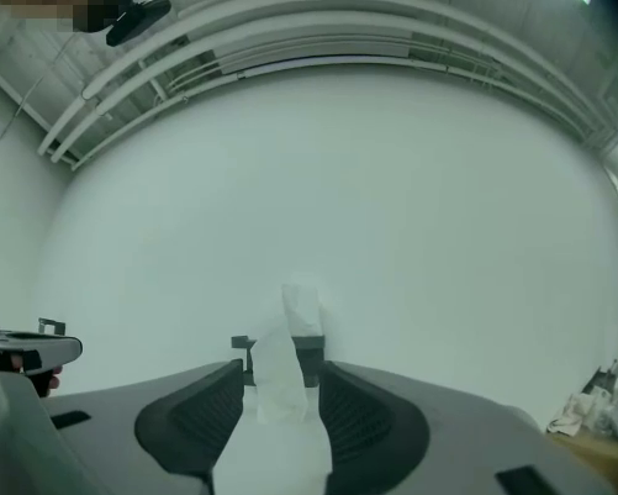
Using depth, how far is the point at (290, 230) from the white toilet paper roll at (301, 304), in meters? About 0.198 m.
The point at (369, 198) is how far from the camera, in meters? I'd say 0.525 m.
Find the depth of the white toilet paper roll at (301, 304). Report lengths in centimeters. It's 39.9 cm away.
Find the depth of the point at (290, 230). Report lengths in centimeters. It's roughly 49.3 cm from the lens.
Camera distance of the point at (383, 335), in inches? It's about 14.8 in away.
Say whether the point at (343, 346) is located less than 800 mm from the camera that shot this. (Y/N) Y.
